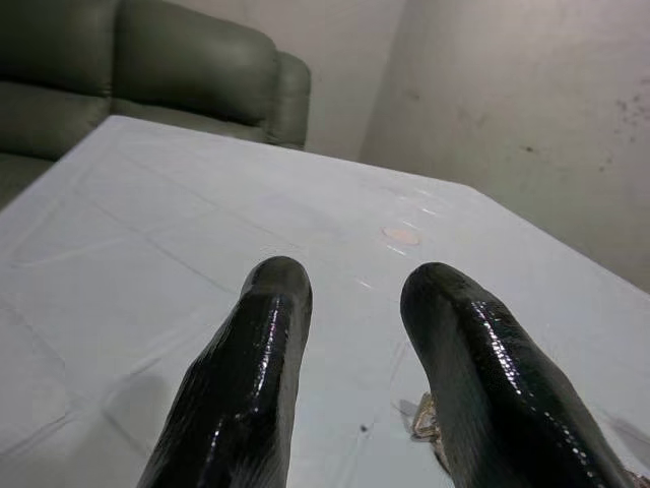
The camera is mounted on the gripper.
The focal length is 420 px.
Prompt: Is distance camera to point (545, 293) smaller than 34 cm?
Response: No

Prompt: Depth to point (281, 154), please. In centimetres, please. Round it. Digits only.
Response: 76

Prompt: How far away does point (527, 265) sit from the point where this was shot? In centimetres, please. Round it. Digits only.
Response: 54

Prompt: For this image, determine the depth of point (170, 236). In centimetres, please. Round it. Digits only.
Response: 34

Prompt: Where along the depth axis is point (537, 293), counting from the camera? In centimetres, please. Round it. Digits only.
Response: 46

Prompt: How far away from the viewer does point (453, 438) sit? In centimetres, please. Round it. Digits only.
Response: 7

